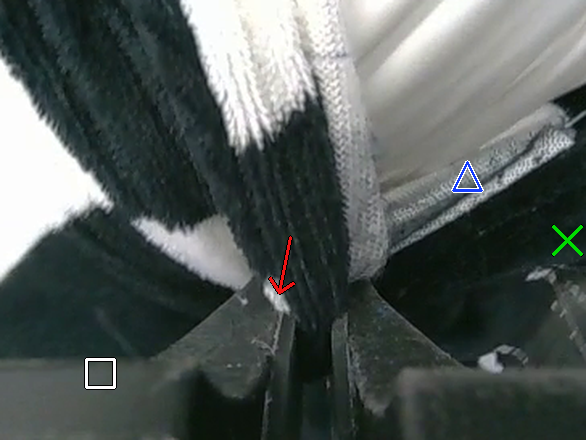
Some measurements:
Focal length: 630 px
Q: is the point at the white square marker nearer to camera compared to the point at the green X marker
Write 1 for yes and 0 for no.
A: 1
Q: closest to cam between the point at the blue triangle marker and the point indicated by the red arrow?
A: The point indicated by the red arrow, I think.
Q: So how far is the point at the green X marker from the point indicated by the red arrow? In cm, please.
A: I'd say 7.7 cm.
